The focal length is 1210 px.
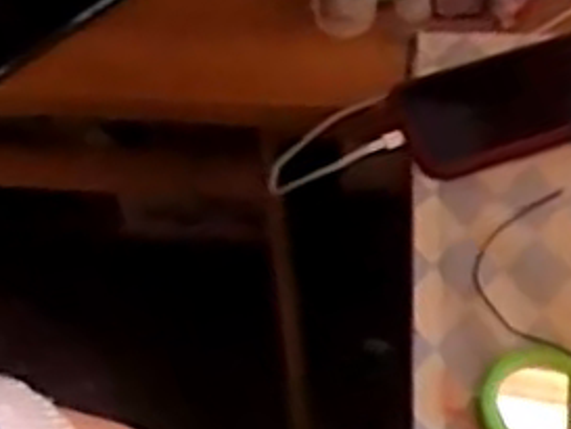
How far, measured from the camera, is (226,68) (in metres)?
1.020

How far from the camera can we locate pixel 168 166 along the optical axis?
1155mm

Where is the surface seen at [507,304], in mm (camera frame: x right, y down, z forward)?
(125, 51, 679)

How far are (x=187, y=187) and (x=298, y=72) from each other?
0.829ft

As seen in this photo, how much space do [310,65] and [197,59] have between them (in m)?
0.104

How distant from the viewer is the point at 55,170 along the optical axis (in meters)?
1.167

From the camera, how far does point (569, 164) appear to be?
0.742 meters

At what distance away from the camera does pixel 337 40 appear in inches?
39.67

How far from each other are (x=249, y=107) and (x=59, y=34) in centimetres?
20.0

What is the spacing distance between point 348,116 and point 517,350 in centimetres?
34.5

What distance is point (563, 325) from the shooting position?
0.668 m

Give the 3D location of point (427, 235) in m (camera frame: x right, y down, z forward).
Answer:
(0.084, 0.012, 0.711)

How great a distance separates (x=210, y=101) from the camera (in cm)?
99.9

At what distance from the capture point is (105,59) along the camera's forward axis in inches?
41.06

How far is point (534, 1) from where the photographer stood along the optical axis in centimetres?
101.7

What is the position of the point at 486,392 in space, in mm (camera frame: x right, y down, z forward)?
(106, 94, 632)

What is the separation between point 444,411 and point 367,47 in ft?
1.405
